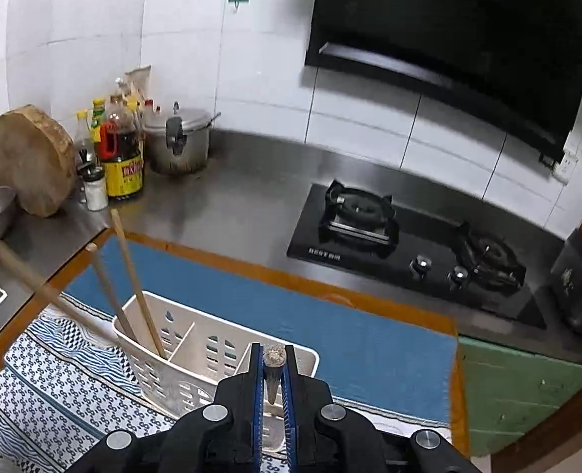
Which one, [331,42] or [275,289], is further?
[331,42]

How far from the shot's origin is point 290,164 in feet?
3.38

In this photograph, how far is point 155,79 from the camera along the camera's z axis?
0.97m

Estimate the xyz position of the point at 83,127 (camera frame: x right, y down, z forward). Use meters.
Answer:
(-0.578, -0.335, 0.699)

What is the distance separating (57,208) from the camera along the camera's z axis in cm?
62.5

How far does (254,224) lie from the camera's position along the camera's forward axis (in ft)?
2.47

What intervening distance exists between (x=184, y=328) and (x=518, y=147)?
111.6cm

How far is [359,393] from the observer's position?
381 millimetres

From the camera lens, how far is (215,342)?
11.69 inches

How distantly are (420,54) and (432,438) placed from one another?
939 millimetres

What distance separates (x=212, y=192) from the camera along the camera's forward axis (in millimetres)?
861

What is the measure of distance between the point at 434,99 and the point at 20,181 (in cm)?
118.9

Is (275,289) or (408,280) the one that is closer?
(275,289)

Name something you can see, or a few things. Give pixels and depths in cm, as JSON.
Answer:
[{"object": "cloth", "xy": [69, 387], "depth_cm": 29.7}]

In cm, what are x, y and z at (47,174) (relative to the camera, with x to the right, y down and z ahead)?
(-58.0, -17.5, 56.7)

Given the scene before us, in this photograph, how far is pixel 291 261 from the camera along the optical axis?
2.134 ft

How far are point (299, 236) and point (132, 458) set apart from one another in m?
0.69

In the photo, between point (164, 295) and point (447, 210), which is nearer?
point (164, 295)
